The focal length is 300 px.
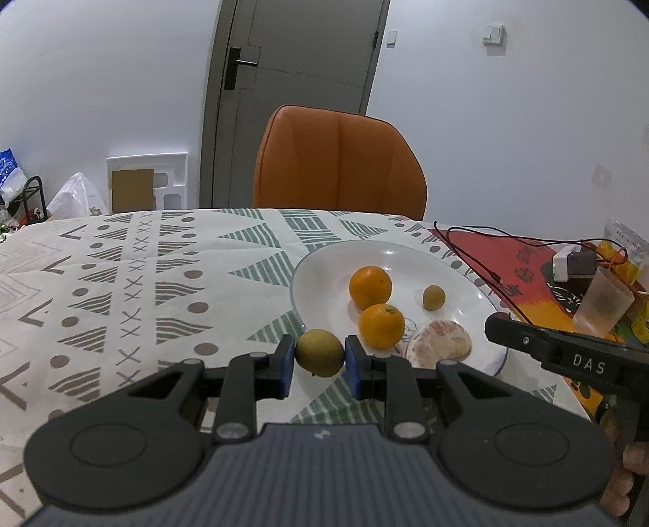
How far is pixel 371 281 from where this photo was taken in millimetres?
272

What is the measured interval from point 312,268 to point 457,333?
0.490 feet

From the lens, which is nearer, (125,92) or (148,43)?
(148,43)

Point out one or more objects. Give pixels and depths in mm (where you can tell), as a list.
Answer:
- frosted cup (602, 302)
- white charger (568, 263): 449 mm
- white plate (324, 267): 293 mm
- small yellow-green fruit (433, 298): 298 mm
- orange chair (338, 162): 716 mm
- yellow-green round fruit (319, 352): 133 mm

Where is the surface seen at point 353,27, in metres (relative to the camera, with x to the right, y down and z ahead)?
(0.172, -1.322, 1.238)

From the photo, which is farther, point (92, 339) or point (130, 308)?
point (130, 308)

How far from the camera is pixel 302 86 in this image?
4.498 feet

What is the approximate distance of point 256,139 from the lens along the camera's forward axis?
146.1cm

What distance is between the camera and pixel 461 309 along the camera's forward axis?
0.29 meters

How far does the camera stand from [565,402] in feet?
0.67

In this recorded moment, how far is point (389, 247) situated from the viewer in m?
0.34

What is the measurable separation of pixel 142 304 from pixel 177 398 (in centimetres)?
20.4

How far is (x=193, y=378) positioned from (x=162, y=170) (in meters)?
1.59

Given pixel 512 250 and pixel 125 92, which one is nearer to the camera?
pixel 512 250

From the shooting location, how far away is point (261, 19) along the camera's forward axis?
1087 mm

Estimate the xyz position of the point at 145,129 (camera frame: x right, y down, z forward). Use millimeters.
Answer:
(-894, -717, 1213)

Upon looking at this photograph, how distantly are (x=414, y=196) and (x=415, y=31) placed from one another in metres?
1.02

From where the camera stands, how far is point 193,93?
3.970ft
